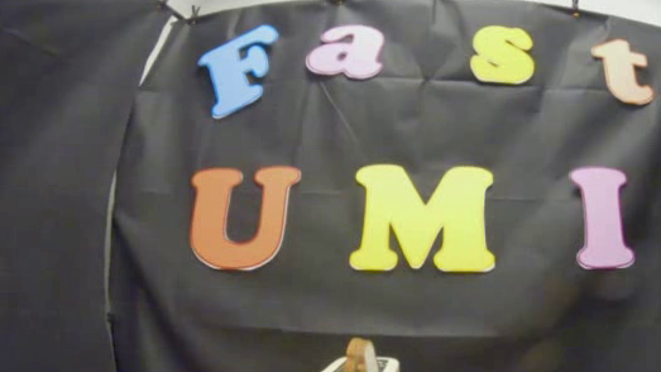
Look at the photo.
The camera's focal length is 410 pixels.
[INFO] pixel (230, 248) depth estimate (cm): 103.9
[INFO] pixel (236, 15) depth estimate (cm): 143.1
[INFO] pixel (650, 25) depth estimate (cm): 107.3
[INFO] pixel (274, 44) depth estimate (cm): 130.9
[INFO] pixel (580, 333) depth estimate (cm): 74.9
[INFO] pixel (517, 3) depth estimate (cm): 120.5
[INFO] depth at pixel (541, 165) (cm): 94.0
